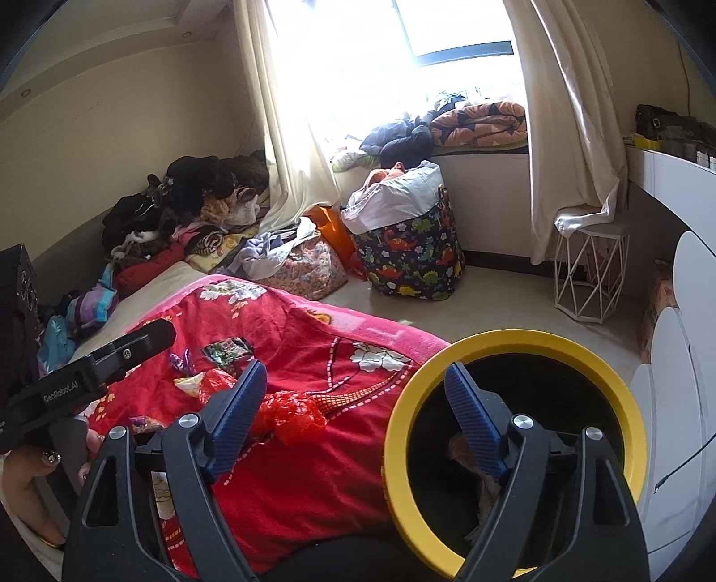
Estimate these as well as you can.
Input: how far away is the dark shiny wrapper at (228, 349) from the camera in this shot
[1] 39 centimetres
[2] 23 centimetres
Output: 1
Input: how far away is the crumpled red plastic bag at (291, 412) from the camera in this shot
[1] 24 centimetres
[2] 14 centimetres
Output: 1
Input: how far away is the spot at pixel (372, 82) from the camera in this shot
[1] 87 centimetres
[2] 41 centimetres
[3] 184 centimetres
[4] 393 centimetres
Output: 3
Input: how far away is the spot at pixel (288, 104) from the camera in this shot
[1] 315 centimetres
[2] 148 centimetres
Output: 2
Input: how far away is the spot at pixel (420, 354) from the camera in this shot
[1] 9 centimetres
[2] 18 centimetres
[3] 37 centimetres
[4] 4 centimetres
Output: 3
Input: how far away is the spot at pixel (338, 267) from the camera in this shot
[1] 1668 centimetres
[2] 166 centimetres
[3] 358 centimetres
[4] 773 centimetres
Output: 2
